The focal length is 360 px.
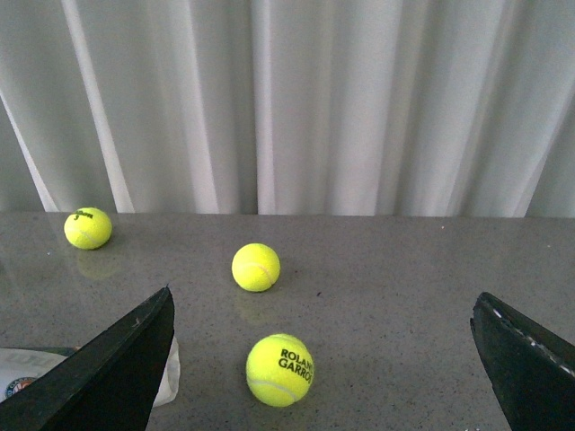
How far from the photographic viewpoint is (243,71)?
607 mm

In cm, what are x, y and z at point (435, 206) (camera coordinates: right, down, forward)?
(29.3, -2.7, 70.8)

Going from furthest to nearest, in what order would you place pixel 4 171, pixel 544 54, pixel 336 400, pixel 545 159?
pixel 4 171 → pixel 545 159 → pixel 544 54 → pixel 336 400

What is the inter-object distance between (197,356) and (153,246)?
26.3 cm

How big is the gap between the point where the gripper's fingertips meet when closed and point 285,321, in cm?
37.9

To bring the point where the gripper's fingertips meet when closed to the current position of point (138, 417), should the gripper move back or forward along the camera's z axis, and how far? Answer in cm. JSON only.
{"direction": "back", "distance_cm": 1.8}

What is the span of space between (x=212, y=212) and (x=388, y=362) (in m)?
0.451

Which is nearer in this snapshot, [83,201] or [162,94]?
[162,94]

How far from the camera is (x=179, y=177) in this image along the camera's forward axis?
0.713 metres

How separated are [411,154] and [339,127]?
0.512 feet

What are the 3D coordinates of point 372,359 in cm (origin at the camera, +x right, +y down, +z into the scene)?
(9.8, 16.2, 41.2)

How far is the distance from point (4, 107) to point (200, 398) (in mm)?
593

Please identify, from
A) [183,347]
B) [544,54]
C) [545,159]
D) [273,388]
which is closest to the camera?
[273,388]

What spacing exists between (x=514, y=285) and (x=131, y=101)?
26.87 inches

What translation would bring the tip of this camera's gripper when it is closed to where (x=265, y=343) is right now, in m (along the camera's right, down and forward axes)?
(-0.030, 0.101, 0.257)

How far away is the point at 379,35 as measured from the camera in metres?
0.537

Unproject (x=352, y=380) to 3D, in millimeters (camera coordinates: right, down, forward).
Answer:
(71, 175, 388)

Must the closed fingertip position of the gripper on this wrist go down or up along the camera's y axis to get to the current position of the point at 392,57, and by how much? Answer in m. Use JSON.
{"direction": "up", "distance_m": 0.274}

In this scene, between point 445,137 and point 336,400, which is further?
point 445,137

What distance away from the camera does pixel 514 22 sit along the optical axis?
552mm

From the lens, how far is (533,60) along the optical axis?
0.585 meters

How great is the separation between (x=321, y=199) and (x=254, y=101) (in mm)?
240

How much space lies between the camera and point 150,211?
0.731m

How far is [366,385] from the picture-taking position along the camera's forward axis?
1.253 ft

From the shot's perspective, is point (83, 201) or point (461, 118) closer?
point (461, 118)

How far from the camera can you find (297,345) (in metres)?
0.361

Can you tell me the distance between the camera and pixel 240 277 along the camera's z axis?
19.16 inches
